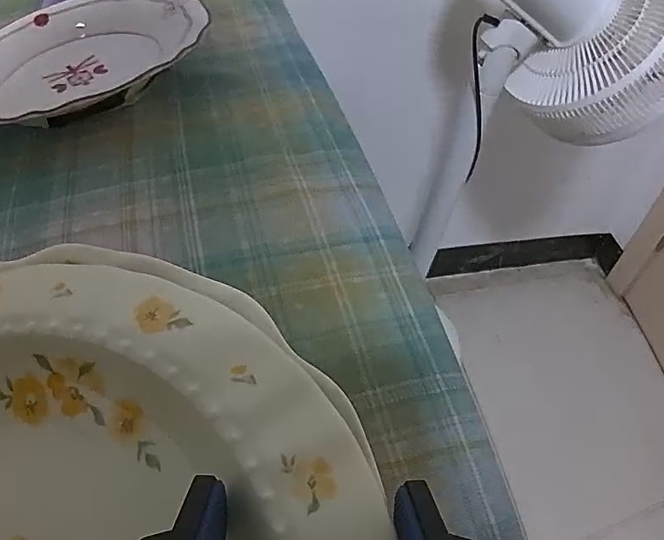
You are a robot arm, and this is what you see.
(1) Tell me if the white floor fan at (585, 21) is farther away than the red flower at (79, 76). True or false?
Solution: True
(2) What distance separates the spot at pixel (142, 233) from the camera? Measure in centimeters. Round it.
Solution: 22 centimeters
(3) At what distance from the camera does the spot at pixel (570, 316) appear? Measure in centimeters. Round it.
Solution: 113 centimeters
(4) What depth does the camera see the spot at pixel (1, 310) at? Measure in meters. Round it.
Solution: 0.14 meters
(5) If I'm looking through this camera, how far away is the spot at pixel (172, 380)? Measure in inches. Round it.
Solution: 5 inches
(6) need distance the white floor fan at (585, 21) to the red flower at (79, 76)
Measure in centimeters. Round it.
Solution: 47 centimeters
